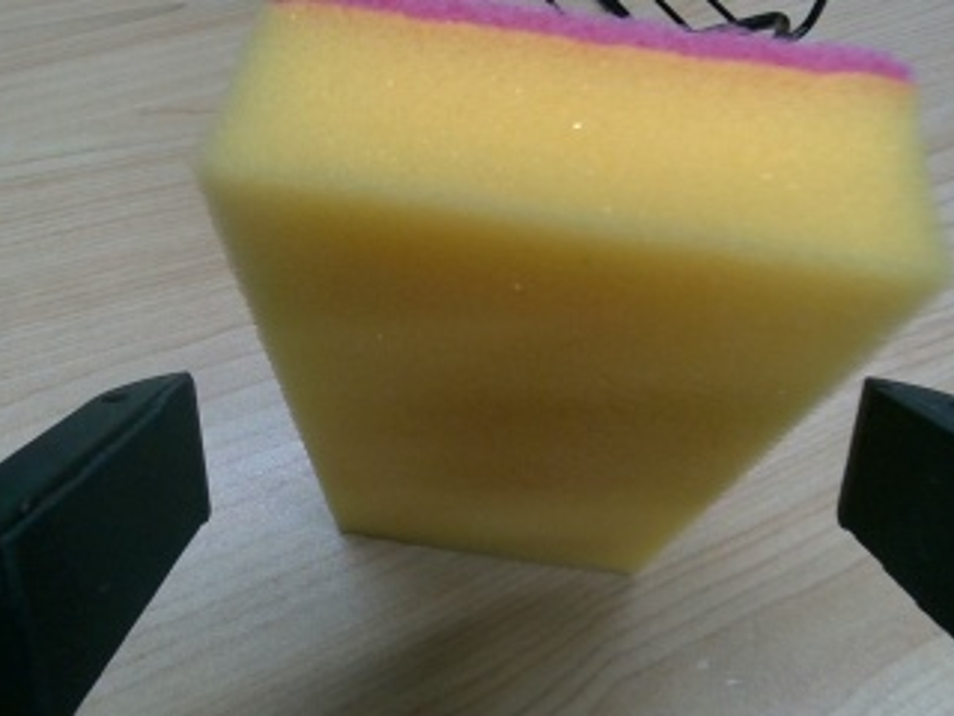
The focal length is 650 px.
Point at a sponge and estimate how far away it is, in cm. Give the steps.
Location: (570, 284)
Opposite edges: (227, 245), (896, 329)
Span in pixels = √((896 − 227)² + (329 − 245)²) = 674 px
True span ≈ 6.7 cm
Distance = focal length × true span / span in pixels = 650 × 6.7 / 674 = 6.5 cm
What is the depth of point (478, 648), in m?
0.139
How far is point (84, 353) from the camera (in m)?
0.172
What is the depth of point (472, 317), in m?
0.071
